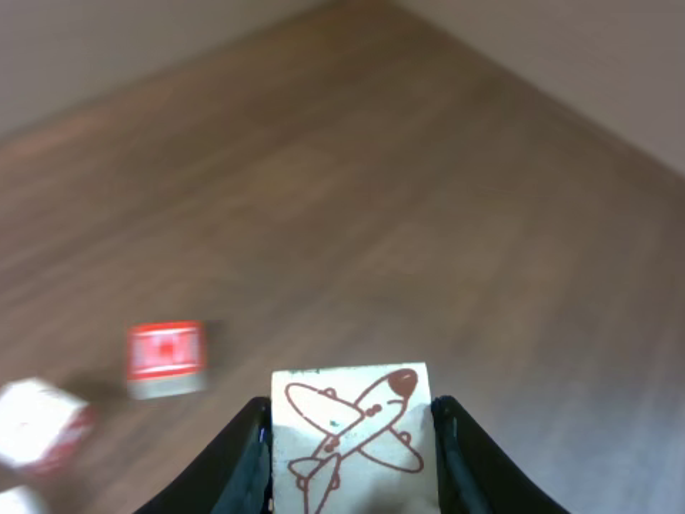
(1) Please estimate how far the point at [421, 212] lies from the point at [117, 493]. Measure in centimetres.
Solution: 28.4 centimeters
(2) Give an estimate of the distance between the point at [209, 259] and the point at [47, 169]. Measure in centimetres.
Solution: 13.3 centimeters
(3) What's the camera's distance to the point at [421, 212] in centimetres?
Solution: 38.8 centimeters
